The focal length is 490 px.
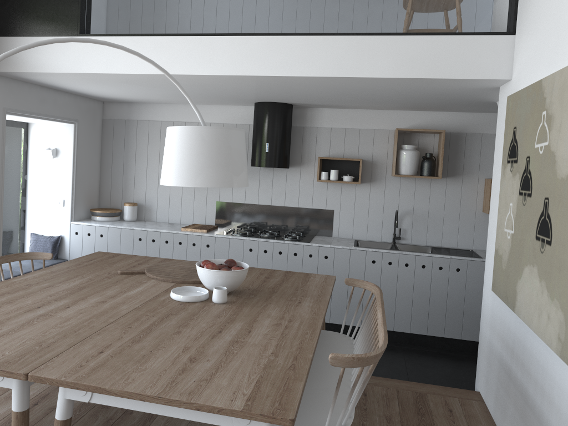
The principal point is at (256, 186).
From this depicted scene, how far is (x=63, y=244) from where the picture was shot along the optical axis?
5.48 m

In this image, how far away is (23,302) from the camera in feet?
8.16

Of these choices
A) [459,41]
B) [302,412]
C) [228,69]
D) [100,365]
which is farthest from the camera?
[228,69]

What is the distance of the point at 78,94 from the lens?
533 centimetres

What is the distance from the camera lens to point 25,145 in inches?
216

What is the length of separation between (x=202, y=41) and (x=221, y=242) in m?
2.18

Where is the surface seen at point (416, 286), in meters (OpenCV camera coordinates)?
(1.53, 0.95, 4.64)

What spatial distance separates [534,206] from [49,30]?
3.64m

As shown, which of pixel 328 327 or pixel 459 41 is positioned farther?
pixel 328 327

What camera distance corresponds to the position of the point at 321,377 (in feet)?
8.13

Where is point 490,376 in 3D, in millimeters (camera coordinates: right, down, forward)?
(1538, 1239, 3202)

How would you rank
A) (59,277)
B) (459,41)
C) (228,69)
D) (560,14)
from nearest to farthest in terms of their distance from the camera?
(560,14), (59,277), (459,41), (228,69)

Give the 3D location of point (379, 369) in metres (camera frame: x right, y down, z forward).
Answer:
(1.03, 1.52, 4.07)

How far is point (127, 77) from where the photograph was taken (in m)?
3.96

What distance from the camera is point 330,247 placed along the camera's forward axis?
190 inches

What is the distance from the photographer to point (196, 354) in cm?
195

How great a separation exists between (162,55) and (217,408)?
2.81 metres

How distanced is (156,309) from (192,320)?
25 centimetres

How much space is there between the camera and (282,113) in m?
5.07

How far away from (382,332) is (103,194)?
4.53 meters

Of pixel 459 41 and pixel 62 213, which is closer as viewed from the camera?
pixel 459 41

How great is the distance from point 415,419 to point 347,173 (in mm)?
2775

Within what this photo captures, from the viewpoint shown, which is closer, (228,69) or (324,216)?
(228,69)
